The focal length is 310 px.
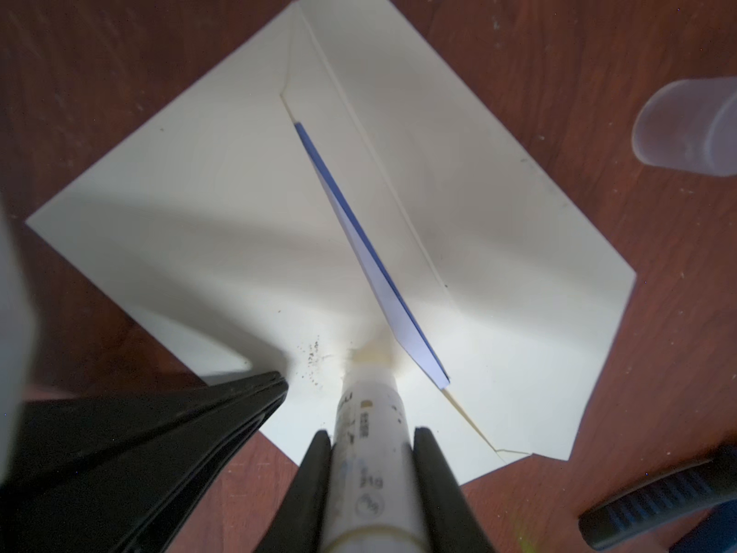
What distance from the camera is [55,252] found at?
110 millimetres

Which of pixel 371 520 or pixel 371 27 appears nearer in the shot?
pixel 371 520

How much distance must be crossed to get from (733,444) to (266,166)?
0.30 metres

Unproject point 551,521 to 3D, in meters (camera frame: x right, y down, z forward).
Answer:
(0.127, 0.159, 0.216)

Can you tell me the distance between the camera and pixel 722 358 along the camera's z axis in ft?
0.52

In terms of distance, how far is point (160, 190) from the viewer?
103mm

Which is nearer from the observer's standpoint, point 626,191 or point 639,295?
point 626,191

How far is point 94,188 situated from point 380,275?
0.10 meters

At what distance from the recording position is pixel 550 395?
0.524 ft

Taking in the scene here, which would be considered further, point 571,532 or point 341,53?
point 571,532

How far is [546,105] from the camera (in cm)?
10.1

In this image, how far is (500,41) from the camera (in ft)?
0.30

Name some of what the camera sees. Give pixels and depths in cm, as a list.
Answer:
- letter (381, 291): 12.6 cm
- tabletop (665, 335): 14.9 cm
- glue stick (368, 407): 10.0 cm

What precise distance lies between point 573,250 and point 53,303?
0.20 meters

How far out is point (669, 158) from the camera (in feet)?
0.33

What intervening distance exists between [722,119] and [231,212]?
0.490 ft

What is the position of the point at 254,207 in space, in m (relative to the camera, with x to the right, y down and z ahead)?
(-0.040, -0.022, 0.108)

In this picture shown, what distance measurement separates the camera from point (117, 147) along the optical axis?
97mm
